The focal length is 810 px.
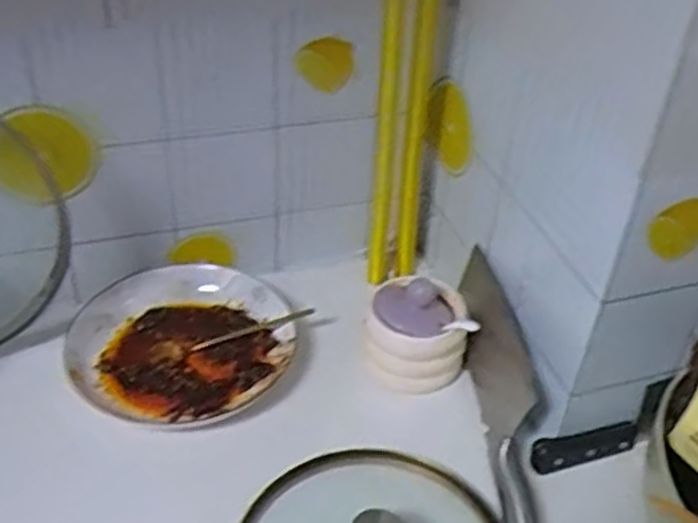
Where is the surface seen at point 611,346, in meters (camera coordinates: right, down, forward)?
(0.201, 0.065, 0.609)

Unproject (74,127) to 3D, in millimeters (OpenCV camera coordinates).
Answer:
(-225, -110, 669)

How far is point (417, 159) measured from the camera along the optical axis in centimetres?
77.3

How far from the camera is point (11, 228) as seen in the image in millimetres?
714

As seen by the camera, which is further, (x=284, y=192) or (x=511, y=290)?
(x=284, y=192)

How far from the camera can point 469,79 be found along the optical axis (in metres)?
0.725

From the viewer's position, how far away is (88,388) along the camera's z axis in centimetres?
68.2

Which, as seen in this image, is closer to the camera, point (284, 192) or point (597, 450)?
point (597, 450)

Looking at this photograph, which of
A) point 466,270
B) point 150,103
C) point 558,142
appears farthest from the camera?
point 466,270

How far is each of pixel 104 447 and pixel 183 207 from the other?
23.4 centimetres

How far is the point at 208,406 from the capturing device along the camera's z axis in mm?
685

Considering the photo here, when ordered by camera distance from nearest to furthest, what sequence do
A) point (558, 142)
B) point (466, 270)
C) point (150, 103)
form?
point (558, 142) → point (150, 103) → point (466, 270)

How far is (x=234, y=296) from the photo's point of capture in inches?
30.73

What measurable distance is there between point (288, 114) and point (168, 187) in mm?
129

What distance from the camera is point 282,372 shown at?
712mm

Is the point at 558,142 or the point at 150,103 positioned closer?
the point at 558,142

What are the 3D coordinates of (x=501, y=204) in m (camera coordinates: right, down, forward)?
(0.133, -0.050, 0.701)

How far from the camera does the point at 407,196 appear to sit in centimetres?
79.7

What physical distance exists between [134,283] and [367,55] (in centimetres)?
30.6

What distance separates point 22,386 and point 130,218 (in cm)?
17.4

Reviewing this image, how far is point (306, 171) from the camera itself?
31.01 inches

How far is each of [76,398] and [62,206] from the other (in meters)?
0.170

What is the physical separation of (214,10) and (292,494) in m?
0.392
